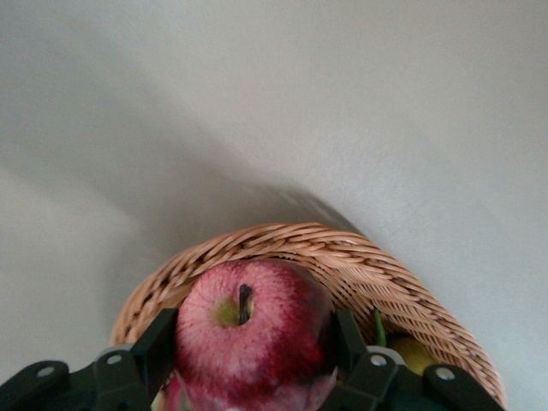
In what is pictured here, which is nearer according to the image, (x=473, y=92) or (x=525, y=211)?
(x=473, y=92)

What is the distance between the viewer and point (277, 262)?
0.15 m

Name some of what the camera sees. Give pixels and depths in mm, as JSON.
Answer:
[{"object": "apple", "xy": [258, 312], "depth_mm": 132}, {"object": "wicker basket", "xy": [360, 266], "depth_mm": 225}]

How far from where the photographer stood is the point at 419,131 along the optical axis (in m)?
0.26

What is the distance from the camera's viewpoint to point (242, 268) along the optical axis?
0.494ft

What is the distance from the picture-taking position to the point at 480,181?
0.28m

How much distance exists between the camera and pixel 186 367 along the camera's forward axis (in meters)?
0.13

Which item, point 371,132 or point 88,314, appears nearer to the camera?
point 371,132

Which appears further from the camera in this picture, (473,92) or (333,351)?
(473,92)

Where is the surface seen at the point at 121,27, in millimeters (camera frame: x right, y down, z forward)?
(-104, -121, 220)

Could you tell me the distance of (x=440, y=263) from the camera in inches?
11.79

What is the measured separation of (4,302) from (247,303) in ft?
0.82

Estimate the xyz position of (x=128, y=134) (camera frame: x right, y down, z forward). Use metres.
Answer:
(-0.108, -0.055, 0.240)

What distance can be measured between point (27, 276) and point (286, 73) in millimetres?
257

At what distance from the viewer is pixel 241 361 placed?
0.12m

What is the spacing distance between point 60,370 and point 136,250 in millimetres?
168

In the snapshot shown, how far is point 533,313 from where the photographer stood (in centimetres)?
32.9

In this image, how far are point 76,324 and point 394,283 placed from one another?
262mm
